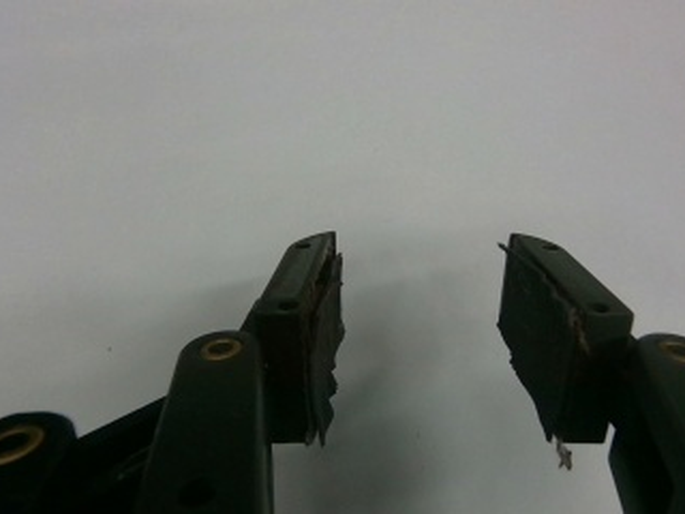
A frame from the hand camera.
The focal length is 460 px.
**Question:** Depth-wise, which is further back, the spot at pixel (279, 322) or the spot at pixel (486, 296)?
**Answer:** spot at pixel (486, 296)

**Question:** What's the straight distance from the spot at pixel (279, 322) over to the spot at pixel (195, 288)? Report lengths in millimetres.
**Answer:** 74

**Question:** What depth would a depth sensor at the camera report for the spot at pixel (362, 39)? Report lengths in millimetres.
**Answer:** 202

**Question:** Tell me how far into the scene the spot at pixel (195, 125) sits, measured from the camera. Report lengths in millimetres.
**Answer:** 174

**Question:** What's the distance to the spot at pixel (43, 345) from the camera position? Report lengths in millimetres.
**Answer:** 131

**Question:** Which sits in front relative to the camera, the spot at pixel (195, 288) or the spot at pixel (339, 470)?
**Answer:** spot at pixel (339, 470)

